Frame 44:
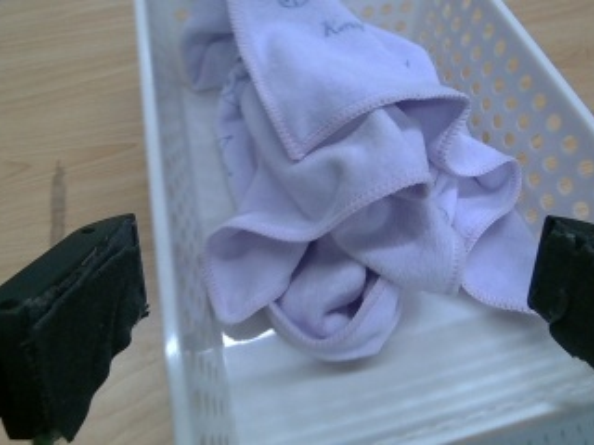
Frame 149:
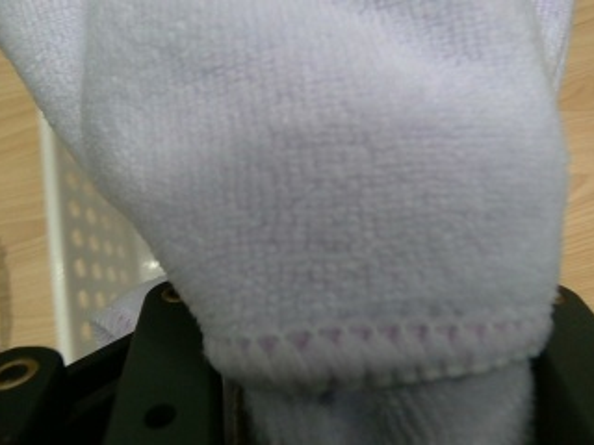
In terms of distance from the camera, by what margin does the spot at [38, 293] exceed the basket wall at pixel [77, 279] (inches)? 2.7
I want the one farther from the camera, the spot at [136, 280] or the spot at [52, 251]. spot at [136, 280]
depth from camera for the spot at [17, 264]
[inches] 10.2
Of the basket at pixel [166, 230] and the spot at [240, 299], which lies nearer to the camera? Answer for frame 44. basket at pixel [166, 230]
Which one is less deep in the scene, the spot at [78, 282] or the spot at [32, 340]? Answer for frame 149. spot at [78, 282]
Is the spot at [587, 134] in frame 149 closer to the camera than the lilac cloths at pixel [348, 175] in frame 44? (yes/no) No
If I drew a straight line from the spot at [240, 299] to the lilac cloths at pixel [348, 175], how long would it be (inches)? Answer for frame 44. 3.4
